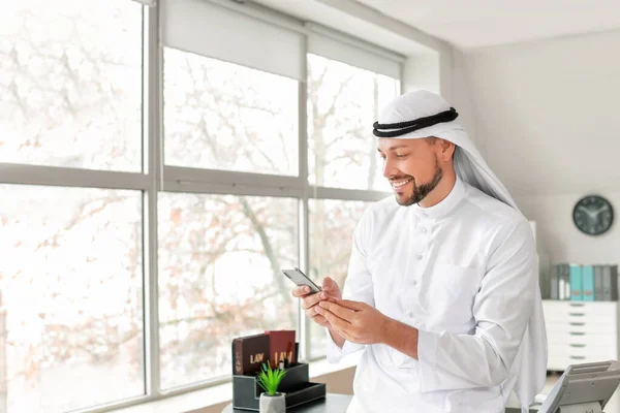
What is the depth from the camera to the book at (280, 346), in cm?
348.8
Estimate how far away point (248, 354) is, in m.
3.312
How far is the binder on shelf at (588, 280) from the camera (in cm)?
685.9
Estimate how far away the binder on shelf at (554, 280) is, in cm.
700.4
